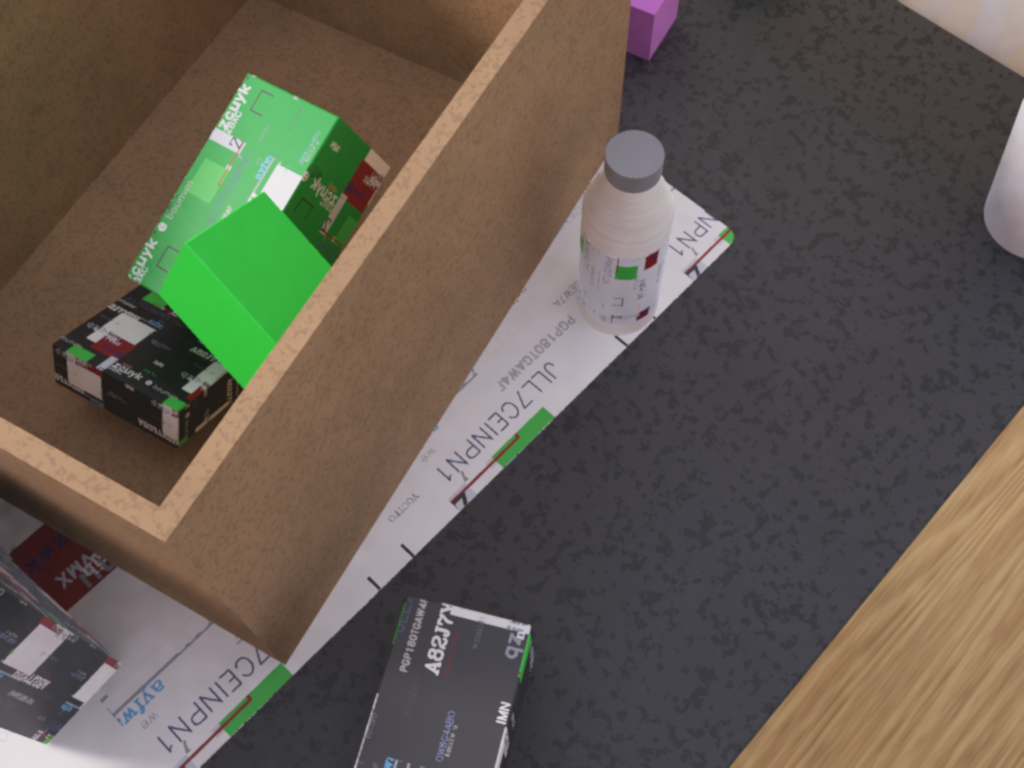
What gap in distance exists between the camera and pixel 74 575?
25.42 inches

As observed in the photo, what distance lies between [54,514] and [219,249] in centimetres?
16.1

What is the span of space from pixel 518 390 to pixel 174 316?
0.209 meters

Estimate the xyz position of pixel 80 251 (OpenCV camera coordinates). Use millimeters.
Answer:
(-278, -85, 735)

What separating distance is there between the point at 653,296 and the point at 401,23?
26.2cm

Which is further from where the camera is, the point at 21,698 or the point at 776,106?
the point at 776,106

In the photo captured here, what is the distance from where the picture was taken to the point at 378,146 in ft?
2.512

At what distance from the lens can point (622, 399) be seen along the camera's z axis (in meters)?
0.686

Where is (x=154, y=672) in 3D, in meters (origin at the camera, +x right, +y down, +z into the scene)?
(-0.194, 0.157, 0.621)

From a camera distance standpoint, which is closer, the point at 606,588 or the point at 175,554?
the point at 175,554

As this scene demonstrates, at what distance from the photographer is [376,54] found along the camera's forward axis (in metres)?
0.800

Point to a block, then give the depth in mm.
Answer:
[244,284], 534 mm

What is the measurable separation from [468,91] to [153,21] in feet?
1.089

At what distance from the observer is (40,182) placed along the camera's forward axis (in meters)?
0.712

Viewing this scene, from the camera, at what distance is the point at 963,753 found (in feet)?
4.758

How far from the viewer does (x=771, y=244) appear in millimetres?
730

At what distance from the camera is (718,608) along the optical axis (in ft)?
2.068
